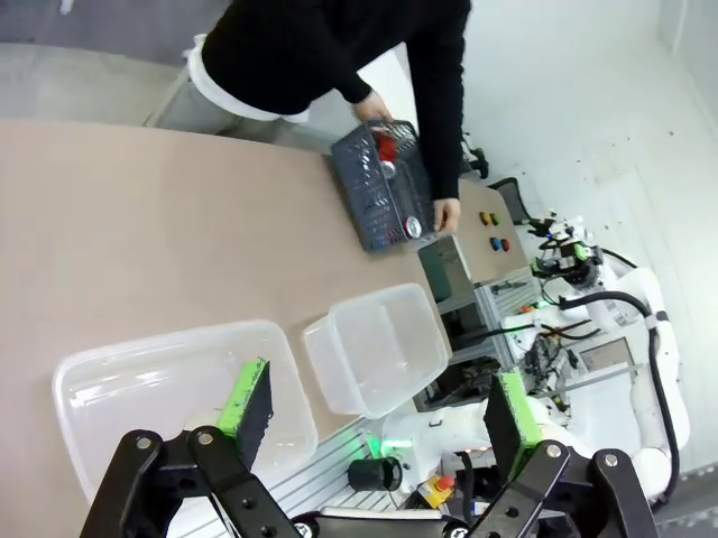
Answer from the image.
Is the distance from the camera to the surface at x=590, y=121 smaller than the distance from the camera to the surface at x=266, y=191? no
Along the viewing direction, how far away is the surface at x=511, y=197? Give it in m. 3.27 metres
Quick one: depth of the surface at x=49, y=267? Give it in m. 0.43 metres
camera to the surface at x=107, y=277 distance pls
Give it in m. 0.49 metres
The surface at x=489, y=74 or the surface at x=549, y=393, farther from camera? the surface at x=489, y=74
